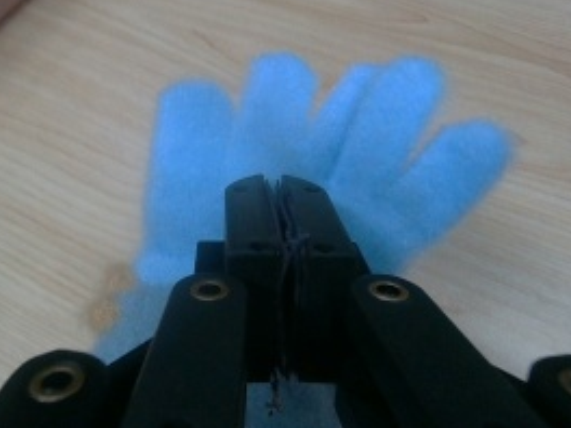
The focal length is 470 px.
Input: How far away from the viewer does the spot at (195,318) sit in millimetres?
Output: 66mm
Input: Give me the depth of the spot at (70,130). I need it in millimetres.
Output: 249mm
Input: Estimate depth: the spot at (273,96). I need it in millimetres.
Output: 254mm
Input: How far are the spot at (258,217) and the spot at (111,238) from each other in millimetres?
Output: 151mm
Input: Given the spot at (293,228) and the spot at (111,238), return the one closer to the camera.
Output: The spot at (293,228)
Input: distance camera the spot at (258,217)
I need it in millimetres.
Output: 93mm
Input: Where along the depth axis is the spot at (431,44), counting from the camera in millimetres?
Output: 272mm
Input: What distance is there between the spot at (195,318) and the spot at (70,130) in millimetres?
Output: 221mm
